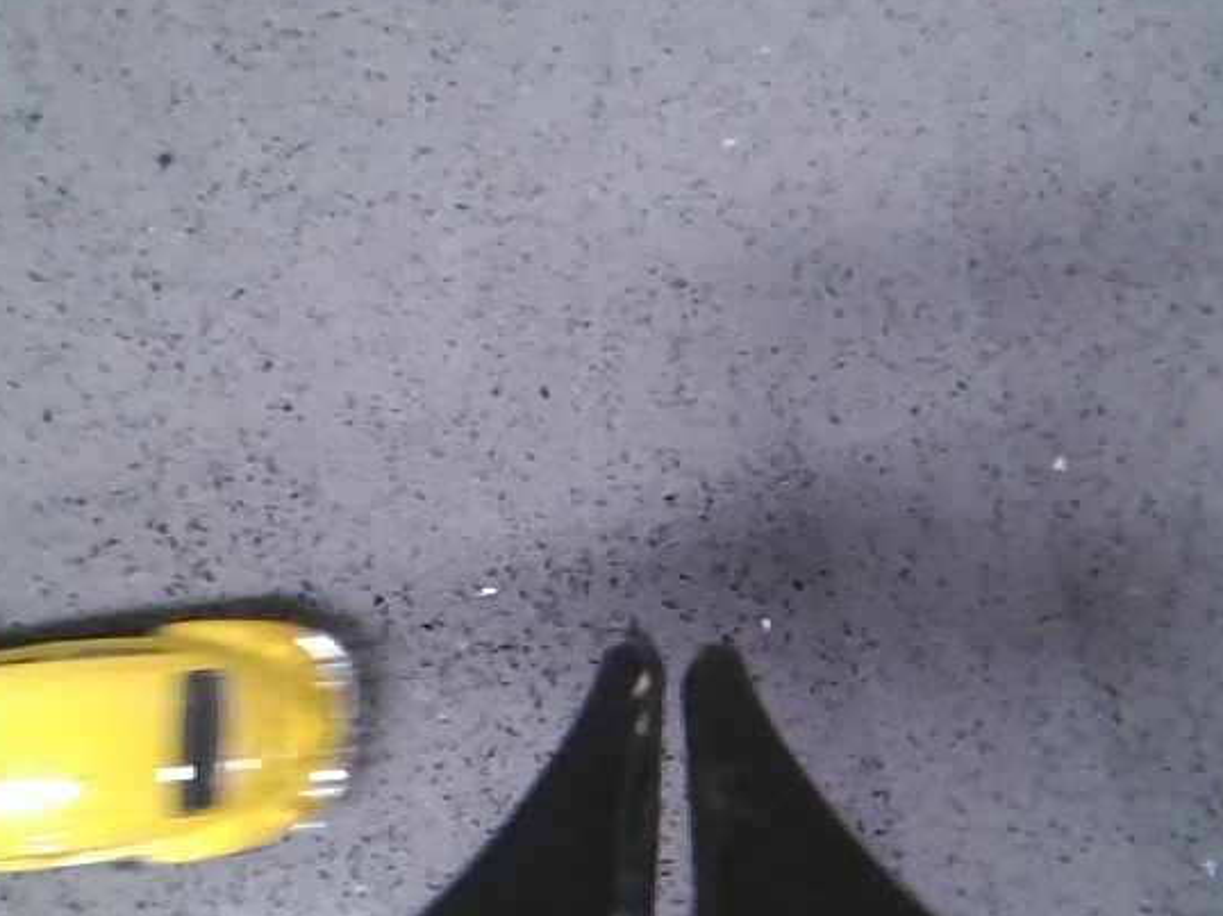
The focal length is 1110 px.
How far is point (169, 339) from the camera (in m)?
0.262
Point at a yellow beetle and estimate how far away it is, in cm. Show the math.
Position in the image: (185, 742)
Opposite edges: (136, 637), (147, 860)
Size in pixels = √((147 − 136)² + (860 − 637)²) = 223 px
Actual size ≈ 4.3 cm
Distance from the camera = focal length × actual size ÷ size in pixels = 1110 × 4.3 ÷ 223 = 21.4 cm
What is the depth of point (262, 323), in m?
0.266
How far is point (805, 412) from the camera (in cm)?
27.6
